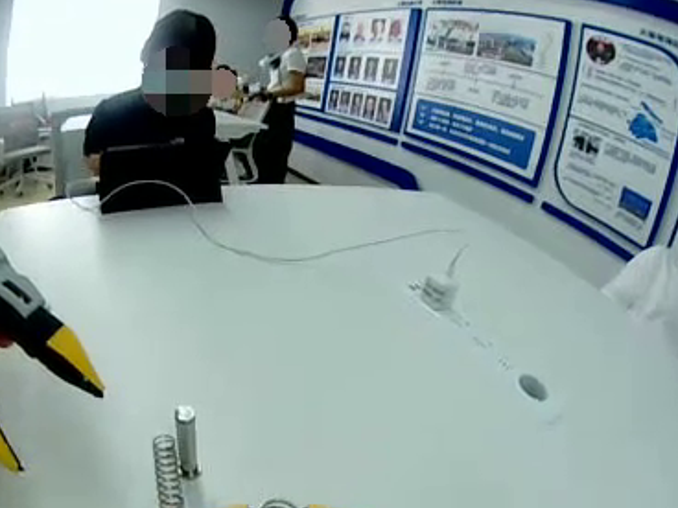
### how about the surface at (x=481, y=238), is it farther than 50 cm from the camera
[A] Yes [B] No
A

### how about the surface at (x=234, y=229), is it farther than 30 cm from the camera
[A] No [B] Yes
B

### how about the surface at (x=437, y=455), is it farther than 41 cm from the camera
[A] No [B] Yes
A

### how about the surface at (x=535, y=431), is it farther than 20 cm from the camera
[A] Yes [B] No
A

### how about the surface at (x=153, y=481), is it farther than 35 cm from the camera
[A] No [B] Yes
A

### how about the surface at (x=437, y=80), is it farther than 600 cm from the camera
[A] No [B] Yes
A

